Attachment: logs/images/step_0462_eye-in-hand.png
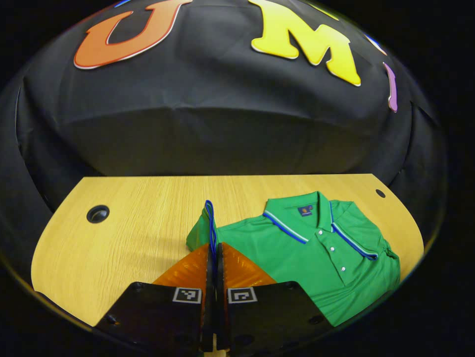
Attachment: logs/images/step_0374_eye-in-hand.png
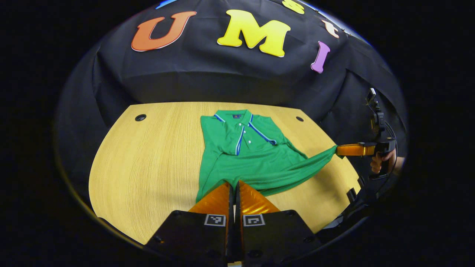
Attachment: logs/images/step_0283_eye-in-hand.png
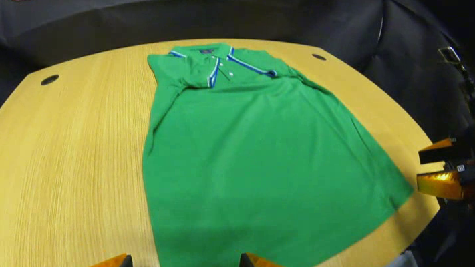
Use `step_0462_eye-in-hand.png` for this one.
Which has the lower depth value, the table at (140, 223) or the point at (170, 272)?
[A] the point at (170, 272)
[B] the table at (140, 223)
A
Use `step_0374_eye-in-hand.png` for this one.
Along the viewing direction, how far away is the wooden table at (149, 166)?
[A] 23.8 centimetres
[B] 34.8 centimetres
A
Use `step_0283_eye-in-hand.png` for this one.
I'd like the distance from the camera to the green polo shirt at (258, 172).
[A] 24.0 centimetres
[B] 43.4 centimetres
A
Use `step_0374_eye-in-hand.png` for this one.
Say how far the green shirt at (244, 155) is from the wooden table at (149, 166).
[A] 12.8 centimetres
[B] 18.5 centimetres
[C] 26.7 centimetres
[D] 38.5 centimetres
C
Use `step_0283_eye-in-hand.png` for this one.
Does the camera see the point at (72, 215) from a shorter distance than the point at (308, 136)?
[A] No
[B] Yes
B
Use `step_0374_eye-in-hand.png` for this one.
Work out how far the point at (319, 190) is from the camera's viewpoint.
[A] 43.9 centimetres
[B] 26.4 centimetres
B
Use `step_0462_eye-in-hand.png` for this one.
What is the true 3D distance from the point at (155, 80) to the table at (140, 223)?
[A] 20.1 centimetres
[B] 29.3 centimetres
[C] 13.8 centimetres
B
